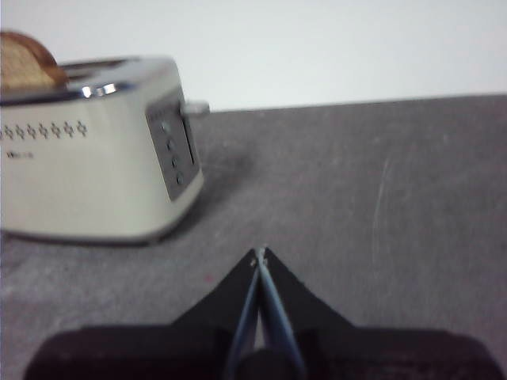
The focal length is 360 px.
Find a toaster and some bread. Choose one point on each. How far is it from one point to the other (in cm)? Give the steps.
Toaster: at (87, 151), depth: about 33.3 cm
Bread: at (24, 63), depth: about 33.3 cm
Offset across the image: about 10.1 cm
Depth offset = 33.3 - 33.3 = 0.0 cm
Straight-line distance = sqrt(offset across the image^2 + depth offset^2) = sqrt(10.1^2 + 0.0^2) = 10.1 cm
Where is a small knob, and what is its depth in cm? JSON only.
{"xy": [197, 108], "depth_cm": 39.0}
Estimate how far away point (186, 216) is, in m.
0.447
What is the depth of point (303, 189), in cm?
47.2
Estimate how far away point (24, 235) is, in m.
0.423
